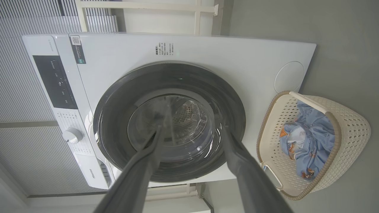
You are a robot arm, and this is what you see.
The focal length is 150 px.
[INFO] the dark control panel at (55, 82) maximum length: 6 inches
